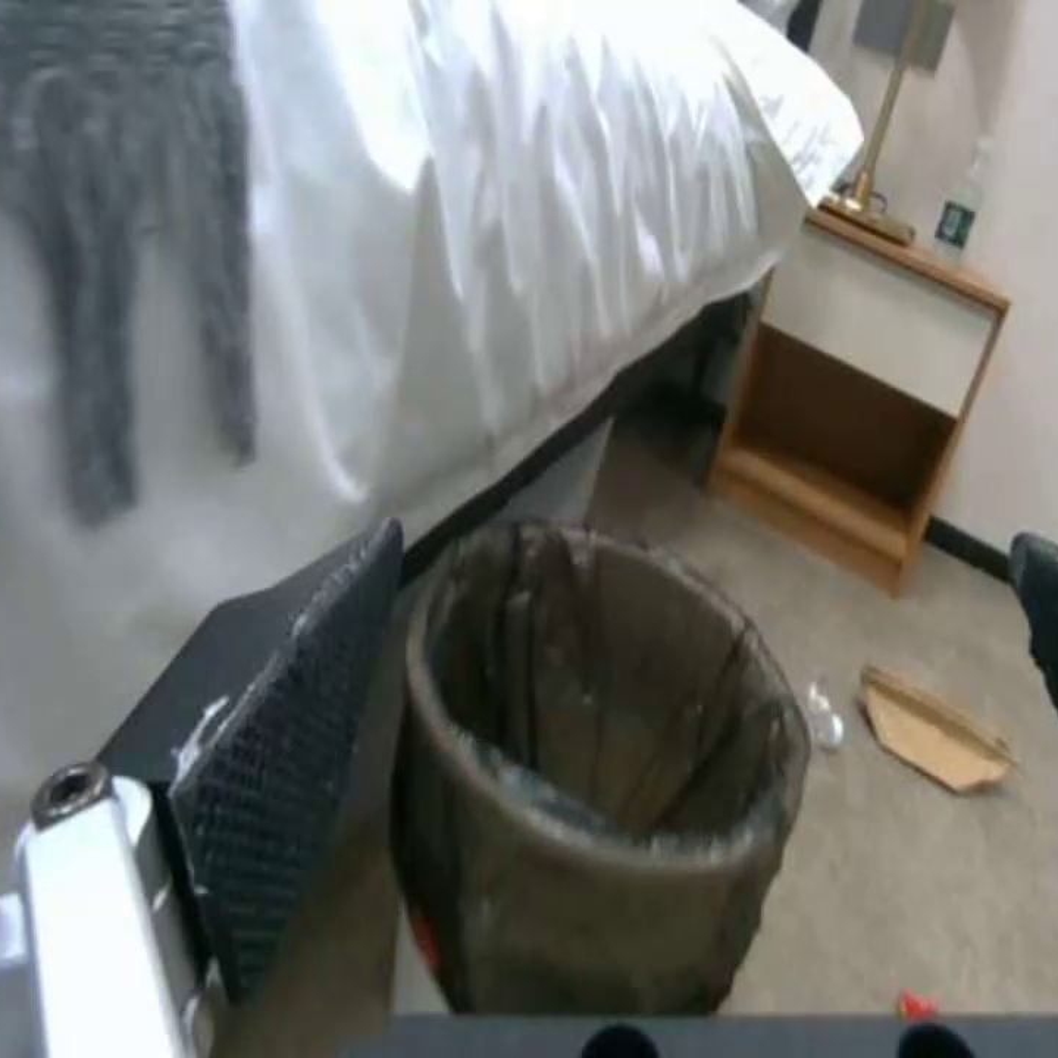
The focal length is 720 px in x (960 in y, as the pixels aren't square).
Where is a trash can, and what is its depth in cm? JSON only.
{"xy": [604, 744], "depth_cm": 56.9}
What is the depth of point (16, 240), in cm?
18.1
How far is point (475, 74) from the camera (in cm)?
35.8
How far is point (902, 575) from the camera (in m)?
1.272
